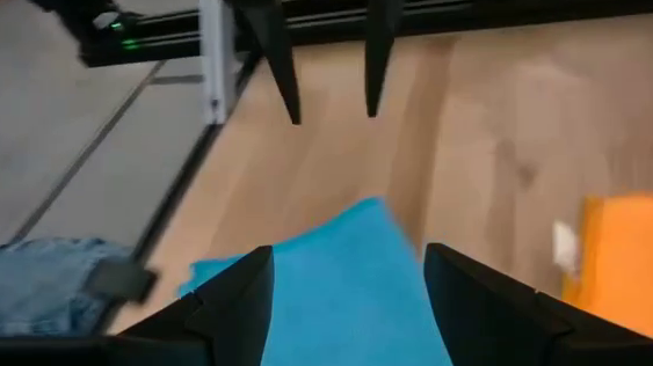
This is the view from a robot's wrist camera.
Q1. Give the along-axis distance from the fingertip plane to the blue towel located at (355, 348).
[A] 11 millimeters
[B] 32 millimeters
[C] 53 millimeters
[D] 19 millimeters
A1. C

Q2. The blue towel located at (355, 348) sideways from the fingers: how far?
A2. 11 millimeters right

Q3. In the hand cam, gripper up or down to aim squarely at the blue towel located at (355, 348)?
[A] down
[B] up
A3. A

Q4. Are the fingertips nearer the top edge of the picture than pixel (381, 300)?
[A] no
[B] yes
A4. B

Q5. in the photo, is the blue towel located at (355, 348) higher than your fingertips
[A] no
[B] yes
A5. A

